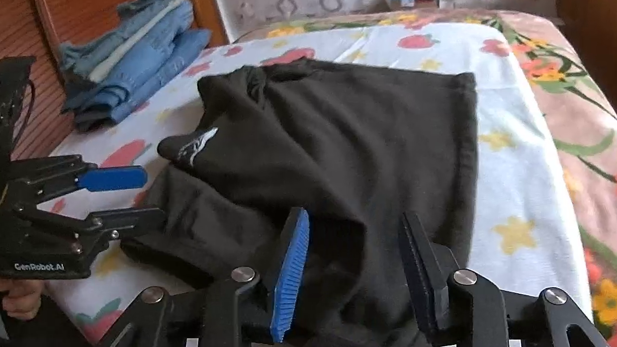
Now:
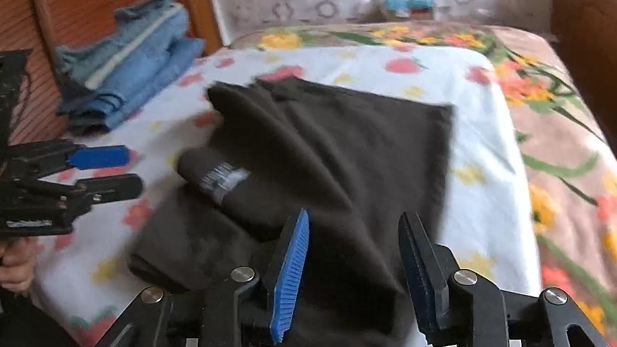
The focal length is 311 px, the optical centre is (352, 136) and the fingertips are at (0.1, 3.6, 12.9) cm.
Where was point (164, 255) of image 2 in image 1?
[172, 241]
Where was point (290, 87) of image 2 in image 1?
[303, 67]
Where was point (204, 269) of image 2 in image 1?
[216, 251]
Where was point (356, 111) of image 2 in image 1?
[374, 85]
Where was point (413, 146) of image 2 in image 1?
[436, 115]
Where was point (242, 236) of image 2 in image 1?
[254, 218]
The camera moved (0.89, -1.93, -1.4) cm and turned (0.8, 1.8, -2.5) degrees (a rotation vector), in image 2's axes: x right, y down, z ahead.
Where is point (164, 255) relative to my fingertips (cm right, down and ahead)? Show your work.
In image 1: (172, 241)
Lens distortion: too large to triangulate
Depth by eye: about 17.1 cm
Right of the camera: about -12.8 cm
Down from the camera: about 8.1 cm
From the fingertips = (right, down, depth) - fingertips = (-12.8, 8.1, 17.1) - (0.1, 3.6, 12.9) = (-12.9, 4.5, 4.2) cm
Would closing now pinch that exact spot? no
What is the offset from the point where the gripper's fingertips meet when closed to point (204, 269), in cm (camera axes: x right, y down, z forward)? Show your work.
In image 1: (216, 251)
Lens distortion: too large to triangulate
Depth by eye: about 16.0 cm
Right of the camera: about -8.9 cm
Down from the camera: about 8.1 cm
From the fingertips = (right, down, depth) - fingertips = (-8.9, 8.1, 16.0) - (0.1, 3.6, 12.9) = (-9.0, 4.5, 3.1) cm
Would closing now pinch that exact spot? no
